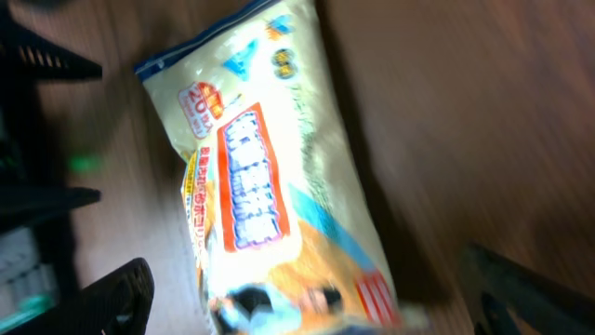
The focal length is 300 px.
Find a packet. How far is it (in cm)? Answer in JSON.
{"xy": [294, 274], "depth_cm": 15.1}
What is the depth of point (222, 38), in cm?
19.6
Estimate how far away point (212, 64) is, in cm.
19.9
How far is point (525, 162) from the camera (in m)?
0.162
